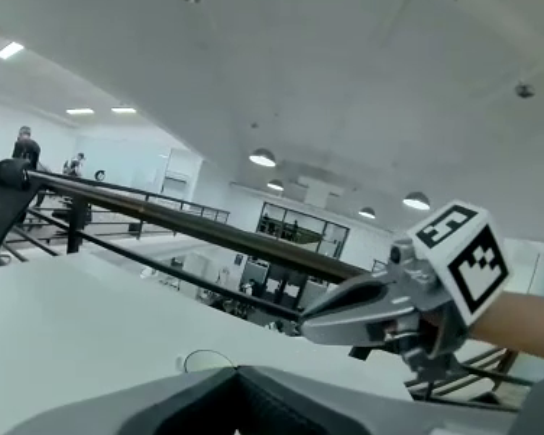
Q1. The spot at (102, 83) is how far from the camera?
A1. 208.4 cm

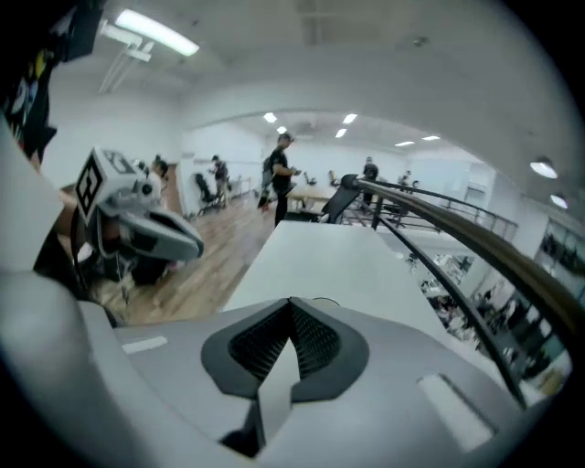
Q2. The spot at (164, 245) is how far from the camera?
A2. 12.4 cm

